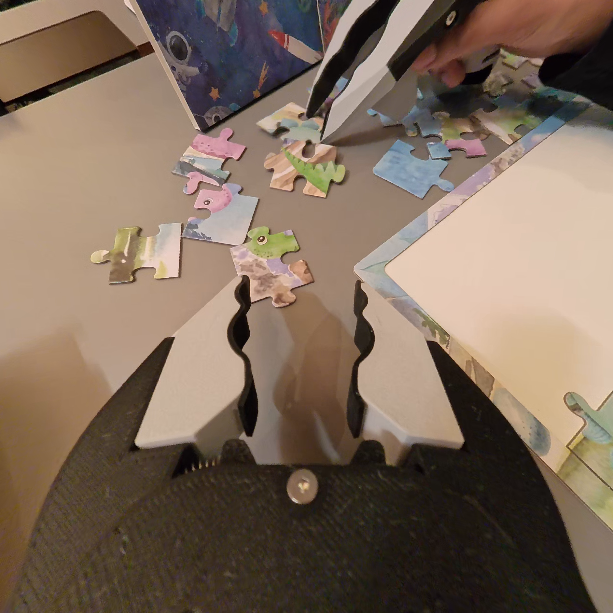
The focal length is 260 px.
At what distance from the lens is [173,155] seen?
0.22 m

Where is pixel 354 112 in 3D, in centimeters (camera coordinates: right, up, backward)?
(3.6, 14.4, -19.4)

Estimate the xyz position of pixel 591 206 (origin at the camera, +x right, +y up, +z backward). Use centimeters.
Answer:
(21.4, 7.5, -19.6)

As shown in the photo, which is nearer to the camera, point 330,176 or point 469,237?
point 469,237

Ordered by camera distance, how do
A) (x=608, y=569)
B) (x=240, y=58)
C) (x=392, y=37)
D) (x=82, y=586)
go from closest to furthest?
(x=82, y=586)
(x=608, y=569)
(x=392, y=37)
(x=240, y=58)

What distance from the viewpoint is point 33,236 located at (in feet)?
0.63

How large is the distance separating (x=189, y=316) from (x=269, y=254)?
0.221 ft

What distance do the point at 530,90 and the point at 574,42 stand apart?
0.07 m

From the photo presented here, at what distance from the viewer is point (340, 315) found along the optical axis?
169 millimetres

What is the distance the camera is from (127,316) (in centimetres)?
17.1

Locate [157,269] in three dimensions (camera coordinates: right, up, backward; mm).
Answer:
(-103, 25, -181)

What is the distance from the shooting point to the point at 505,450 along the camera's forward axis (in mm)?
60

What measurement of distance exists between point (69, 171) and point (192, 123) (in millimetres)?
107

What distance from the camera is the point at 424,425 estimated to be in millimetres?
65

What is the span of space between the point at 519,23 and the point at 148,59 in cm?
31.9

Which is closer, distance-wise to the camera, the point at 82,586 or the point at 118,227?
the point at 82,586

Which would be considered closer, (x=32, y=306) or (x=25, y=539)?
(x=25, y=539)

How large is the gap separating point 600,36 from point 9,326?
430 millimetres

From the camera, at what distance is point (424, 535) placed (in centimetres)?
4.4

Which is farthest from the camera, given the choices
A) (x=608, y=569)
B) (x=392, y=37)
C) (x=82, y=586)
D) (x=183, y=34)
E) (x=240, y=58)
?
(x=240, y=58)

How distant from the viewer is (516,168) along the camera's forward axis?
21.0 cm

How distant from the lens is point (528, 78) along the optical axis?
0.25 meters

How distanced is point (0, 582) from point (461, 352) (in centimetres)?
26.2
